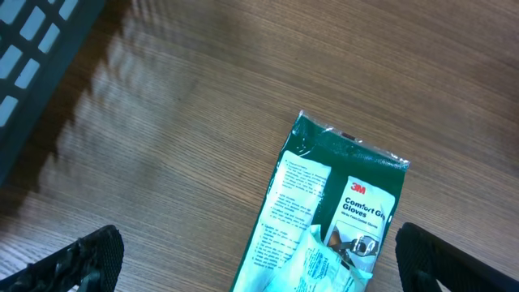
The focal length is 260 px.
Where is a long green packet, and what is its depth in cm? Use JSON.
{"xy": [334, 190], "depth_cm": 26.8}
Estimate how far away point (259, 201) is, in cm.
27.4
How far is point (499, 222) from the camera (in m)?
0.29
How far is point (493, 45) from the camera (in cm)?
33.3
